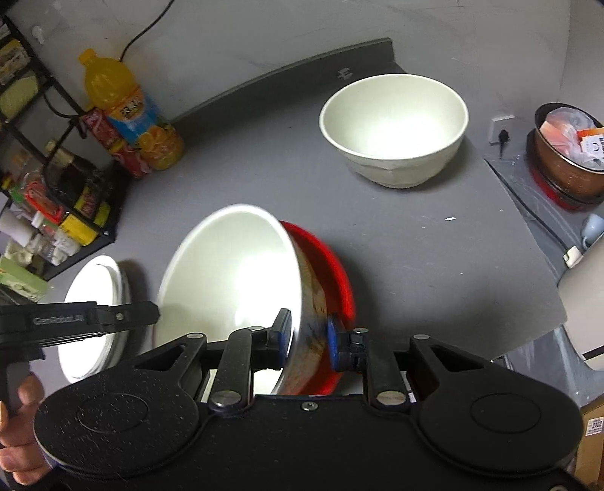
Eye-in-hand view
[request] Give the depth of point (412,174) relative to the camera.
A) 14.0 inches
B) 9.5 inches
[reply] B) 9.5 inches
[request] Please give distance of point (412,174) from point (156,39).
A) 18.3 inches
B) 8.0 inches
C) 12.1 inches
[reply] A) 18.3 inches
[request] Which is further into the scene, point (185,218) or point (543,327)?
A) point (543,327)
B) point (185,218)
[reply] B) point (185,218)
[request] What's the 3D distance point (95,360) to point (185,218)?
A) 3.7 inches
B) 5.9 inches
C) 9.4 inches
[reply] C) 9.4 inches
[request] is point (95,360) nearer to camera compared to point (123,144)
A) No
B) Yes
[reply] B) Yes
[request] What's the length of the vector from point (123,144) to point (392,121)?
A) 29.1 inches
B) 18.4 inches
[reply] B) 18.4 inches
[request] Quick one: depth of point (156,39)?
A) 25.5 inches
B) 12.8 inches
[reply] B) 12.8 inches
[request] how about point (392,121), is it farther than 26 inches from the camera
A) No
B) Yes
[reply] A) No
